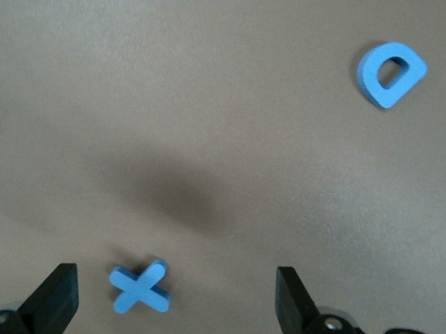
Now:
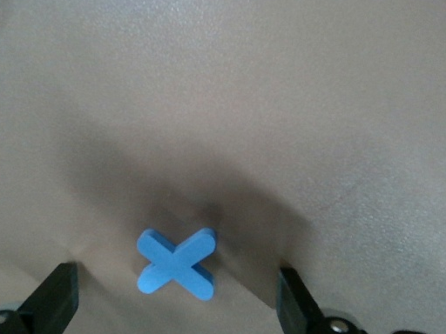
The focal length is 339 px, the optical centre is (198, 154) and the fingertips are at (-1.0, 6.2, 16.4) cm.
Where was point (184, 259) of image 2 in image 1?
[145, 284]
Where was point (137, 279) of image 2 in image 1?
[113, 304]
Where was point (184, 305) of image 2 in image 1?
[149, 318]
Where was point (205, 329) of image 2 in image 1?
out of view
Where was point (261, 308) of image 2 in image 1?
[206, 312]
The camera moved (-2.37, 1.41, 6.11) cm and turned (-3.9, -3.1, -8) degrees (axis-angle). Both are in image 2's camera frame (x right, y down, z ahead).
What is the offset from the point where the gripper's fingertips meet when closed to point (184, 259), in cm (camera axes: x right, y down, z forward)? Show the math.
Match in image 1: (145, 284)
Lens distortion: small
Corrected for the turn = (145, 284) rotated by (3.9, 3.1, 8) degrees = (149, 250)
Shift in x = 149 - 184 = -35 px
Pixels from centre = 149 - 198 = -49 px
Depth = (focal length · move right - pixels from centre · move ahead) / shift = (339 · (-2.37) - (-49) · 6.11) / (-35) = (-803.43 - (-299.39)) / (-35) = -504.04 / (-35) = 14.4 cm
Right of the camera = (x - centre x) · depth / focal length = (184 - 198) · 14.4 / 339 = -0.6 cm
Down from the camera = (y - centre y) · depth / focal length = (259 - 154) · 14.4 / 339 = 4.5 cm
Offset = (right, down, depth) - fingertips = (-0.6, 4.5, 14.4) - (-1.0, 6.2, 16.4) = (0.4, -1.7, -2.0) cm
Would the fingertips close on that exact spot? no
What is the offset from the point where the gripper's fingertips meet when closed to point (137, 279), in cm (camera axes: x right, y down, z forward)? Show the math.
Match in image 1: (113, 304)
Lens distortion: small
Corrected for the turn = (113, 304) rotated by (3.9, 3.1, 8) degrees = (117, 264)
Shift in x = 117 - 137 = -20 px
Pixels from centre = 117 - 198 = -81 px
Depth = (focal length · move right - pixels from centre · move ahead) / shift = (339 · (-2.37) - (-81) · 6.11) / (-20) = (-803.43 - (-494.91)) / (-20) = -308.52 / (-20) = 15.4 cm
Right of the camera = (x - centre x) · depth / focal length = (137 - 198) · 15.4 / 339 = -2.8 cm
Down from the camera = (y - centre y) · depth / focal length = (279 - 154) · 15.4 / 339 = 5.7 cm
Offset = (right, down, depth) - fingertips = (-2.8, 5.7, 15.4) - (-1.0, 6.2, 16.4) = (-1.8, -0.5, -1.0) cm
Would the fingertips close on that exact spot? yes
